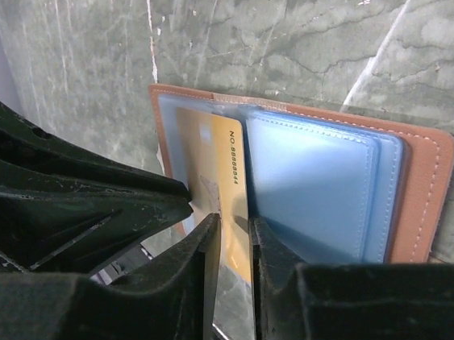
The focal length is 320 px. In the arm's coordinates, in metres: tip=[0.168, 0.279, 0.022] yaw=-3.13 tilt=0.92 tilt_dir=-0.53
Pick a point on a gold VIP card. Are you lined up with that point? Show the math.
Gold VIP card: pixel (211, 138)
Where the gripper would land, going straight down: (243, 216)
Offset right in the image ≈ -0.022 m
Offset up in the image ≈ 0.033 m
Image right, in the arm's axes = (cos(yaw), sin(yaw)) = (cos(-3.13), sin(-3.13)) = (-1.000, -0.012)
Image up, in the arm's axes = (-sin(yaw), cos(yaw)) = (0.012, -1.000)
Move = offset right * image right + offset up * image up = -0.022 * (-1.000, -0.012) + 0.033 * (0.012, -1.000) = (0.022, -0.033) m
Goal = tip + move = (0.168, 0.279) + (0.022, -0.033) = (0.190, 0.246) m
Distance to move = sqrt(0.022^2 + (-0.033)^2) = 0.040 m
Lined up (within 0.02 m)? 0.040 >= 0.02, so no
